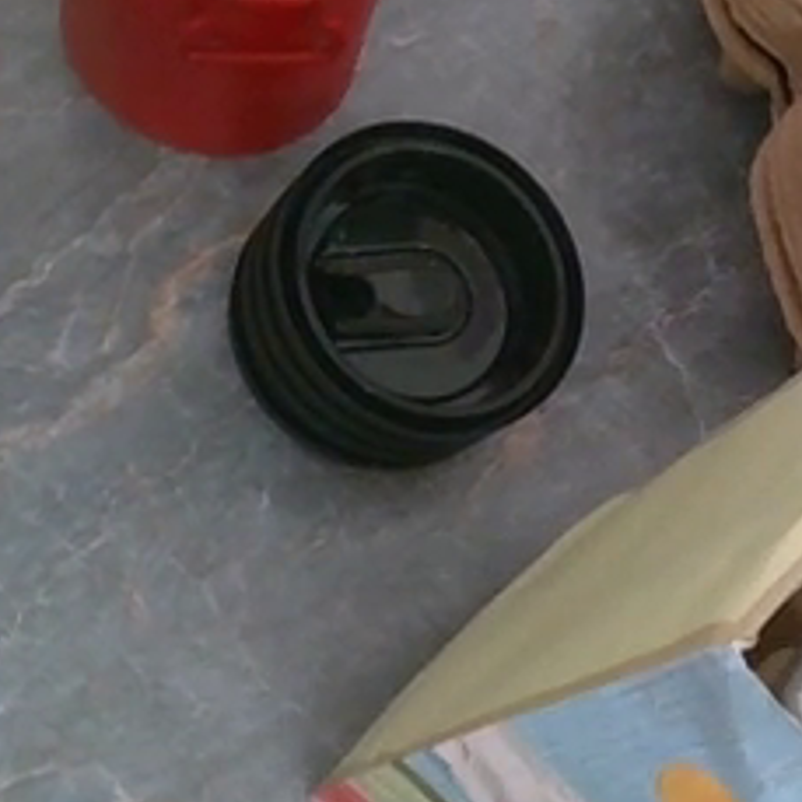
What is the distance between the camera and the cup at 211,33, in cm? I'd say 35.6 centimeters.
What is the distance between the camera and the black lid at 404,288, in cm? I'd say 38.8 centimeters.
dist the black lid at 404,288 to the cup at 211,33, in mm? That's roughly 84 millimeters.
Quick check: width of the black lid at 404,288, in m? Maybe 0.098 meters.
